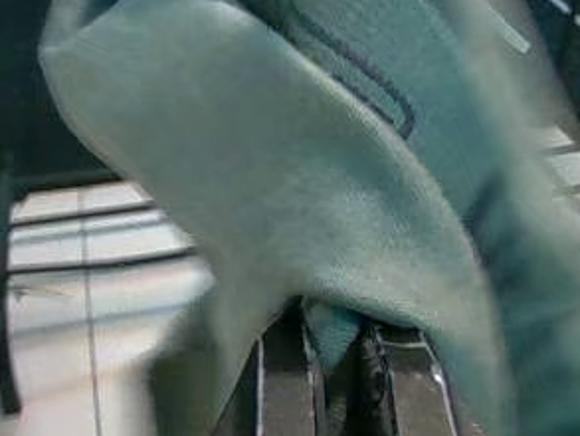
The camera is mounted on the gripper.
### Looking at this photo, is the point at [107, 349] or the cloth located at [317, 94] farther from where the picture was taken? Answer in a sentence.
The point at [107, 349] is the farther one.

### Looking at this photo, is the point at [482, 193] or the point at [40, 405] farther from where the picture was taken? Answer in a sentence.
The point at [40, 405] is the farther one.

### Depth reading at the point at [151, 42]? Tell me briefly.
Somewhere near 11.2 cm.

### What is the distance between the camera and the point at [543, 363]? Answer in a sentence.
That's 11.4 cm.

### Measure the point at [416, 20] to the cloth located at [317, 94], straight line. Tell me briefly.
Estimated: 1.8 cm.

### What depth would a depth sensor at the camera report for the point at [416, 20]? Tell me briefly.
10.5 cm, roughly.

